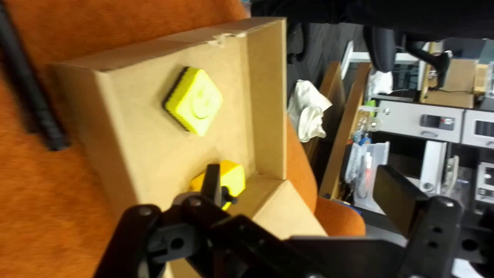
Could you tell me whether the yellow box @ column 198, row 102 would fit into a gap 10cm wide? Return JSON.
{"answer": true}
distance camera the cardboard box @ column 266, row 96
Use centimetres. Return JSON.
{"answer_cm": 38.6}
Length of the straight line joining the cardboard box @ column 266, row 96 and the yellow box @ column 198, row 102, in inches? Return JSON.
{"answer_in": 5.1}
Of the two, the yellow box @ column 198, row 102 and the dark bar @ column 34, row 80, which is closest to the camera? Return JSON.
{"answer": "dark bar"}
